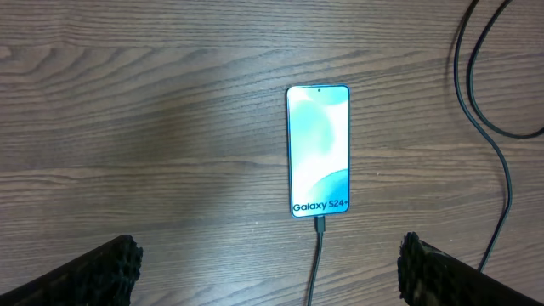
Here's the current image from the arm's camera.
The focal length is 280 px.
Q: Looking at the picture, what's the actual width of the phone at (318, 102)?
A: 7.5 cm
